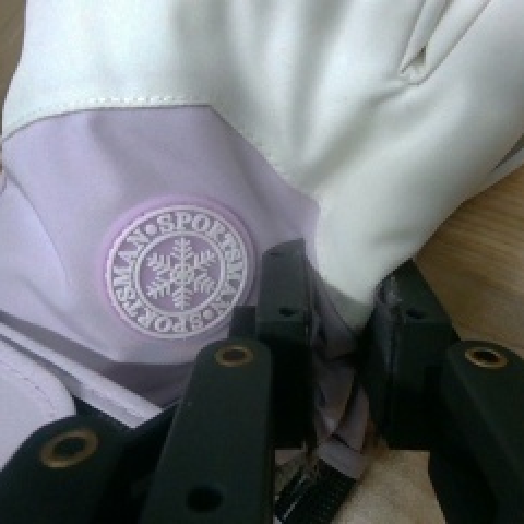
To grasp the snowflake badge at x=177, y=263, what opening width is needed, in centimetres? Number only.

2.7

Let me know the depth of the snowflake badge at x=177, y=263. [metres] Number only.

0.090

